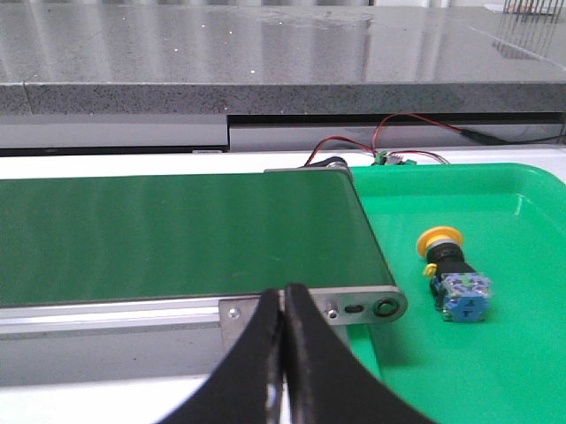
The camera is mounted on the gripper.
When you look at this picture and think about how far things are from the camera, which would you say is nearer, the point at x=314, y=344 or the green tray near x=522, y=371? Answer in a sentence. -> Of the point at x=314, y=344 and the green tray near x=522, y=371, the shallower in depth is the point at x=314, y=344.
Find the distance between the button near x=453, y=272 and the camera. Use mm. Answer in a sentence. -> The button near x=453, y=272 has a depth from the camera of 337 mm.
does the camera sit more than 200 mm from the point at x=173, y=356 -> yes
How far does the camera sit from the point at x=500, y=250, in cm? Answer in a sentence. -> The z-distance from the camera to the point at x=500, y=250 is 40.8 cm.
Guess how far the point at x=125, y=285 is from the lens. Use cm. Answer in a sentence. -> The distance between the lens and the point at x=125, y=285 is 26.8 cm.
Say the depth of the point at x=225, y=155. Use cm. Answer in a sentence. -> In this image, the depth of the point at x=225, y=155 is roughly 56.7 cm.
